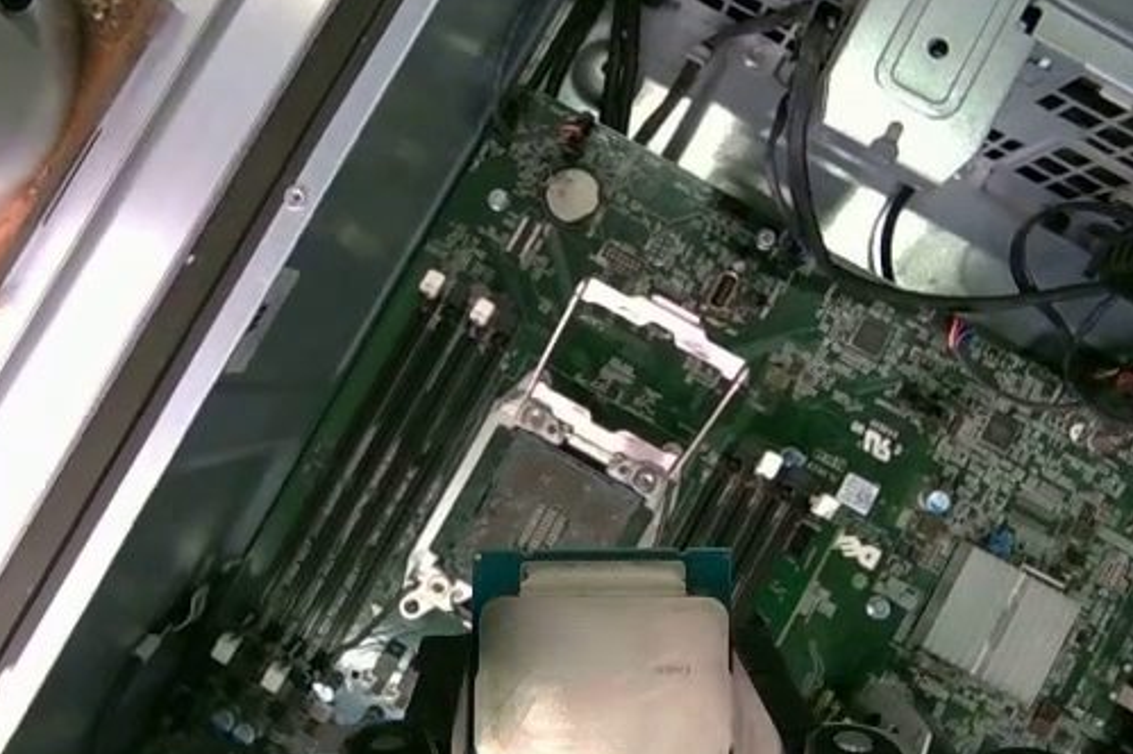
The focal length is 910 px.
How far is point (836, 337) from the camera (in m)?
0.334
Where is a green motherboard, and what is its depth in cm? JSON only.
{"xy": [959, 557], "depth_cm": 32.1}
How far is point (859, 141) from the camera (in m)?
0.258
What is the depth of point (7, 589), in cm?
18.2
